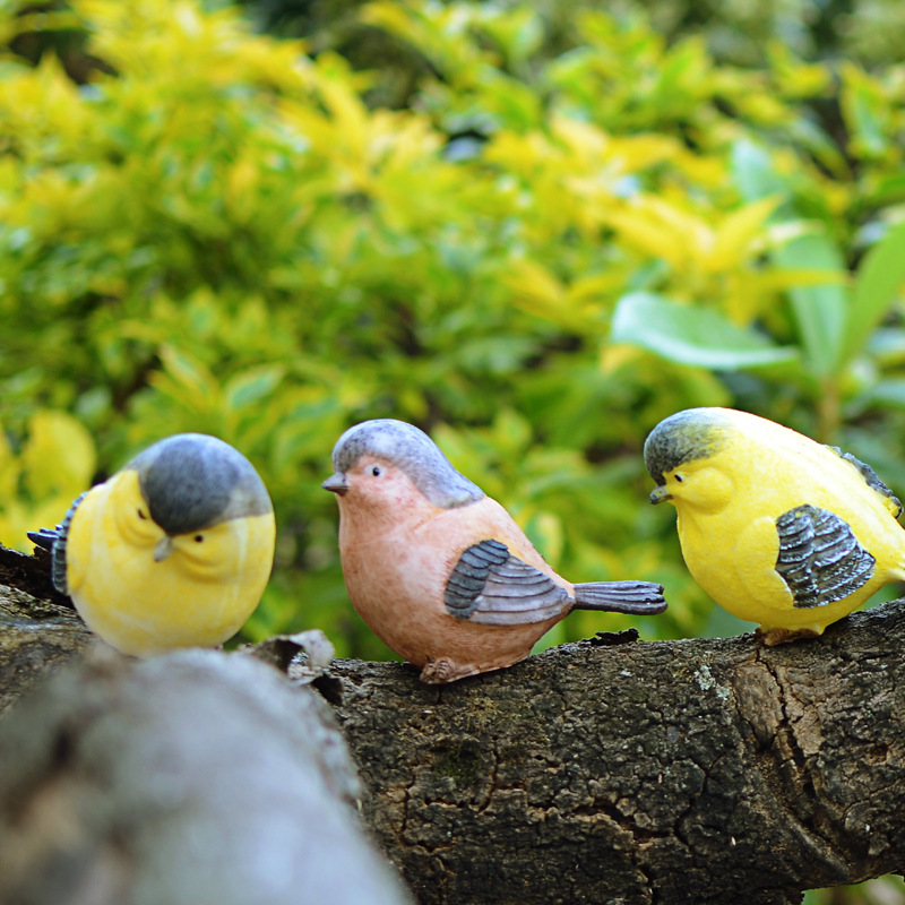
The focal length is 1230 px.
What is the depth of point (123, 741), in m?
0.299
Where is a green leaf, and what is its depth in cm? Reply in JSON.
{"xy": [692, 335], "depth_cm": 58.8}
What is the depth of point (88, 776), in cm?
29.5
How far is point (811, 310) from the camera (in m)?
0.674
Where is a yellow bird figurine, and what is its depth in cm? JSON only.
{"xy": [166, 546], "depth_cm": 36.1}
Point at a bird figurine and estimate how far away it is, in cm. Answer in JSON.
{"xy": [448, 558], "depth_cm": 40.0}
